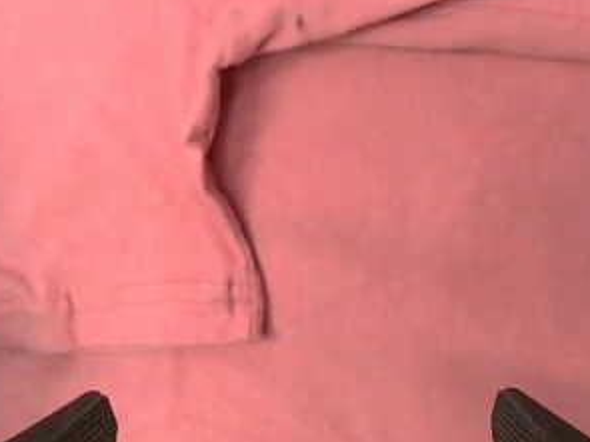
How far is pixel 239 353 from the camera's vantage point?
270mm

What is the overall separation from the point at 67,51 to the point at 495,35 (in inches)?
6.29

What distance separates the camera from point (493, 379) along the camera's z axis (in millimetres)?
218

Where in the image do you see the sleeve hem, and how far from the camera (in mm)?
(67, 311), 311 mm

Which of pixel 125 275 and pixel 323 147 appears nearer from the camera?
pixel 323 147

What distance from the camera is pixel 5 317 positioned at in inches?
13.23

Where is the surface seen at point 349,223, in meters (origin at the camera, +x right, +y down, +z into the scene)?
(0.016, 0.001, 0.239)

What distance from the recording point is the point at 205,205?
0.867 feet

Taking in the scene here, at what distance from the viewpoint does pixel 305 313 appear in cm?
25.2

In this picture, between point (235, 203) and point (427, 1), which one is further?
point (235, 203)

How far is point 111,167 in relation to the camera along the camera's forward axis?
0.949 ft

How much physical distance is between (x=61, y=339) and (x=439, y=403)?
0.161 metres

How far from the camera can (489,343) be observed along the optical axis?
218 mm

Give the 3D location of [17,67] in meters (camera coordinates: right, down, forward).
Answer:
(-0.105, -0.058, 0.312)

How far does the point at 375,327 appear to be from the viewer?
23.8 centimetres

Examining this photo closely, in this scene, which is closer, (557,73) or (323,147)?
(557,73)

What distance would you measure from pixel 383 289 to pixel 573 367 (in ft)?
0.195

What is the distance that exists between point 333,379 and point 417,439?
3.3 cm
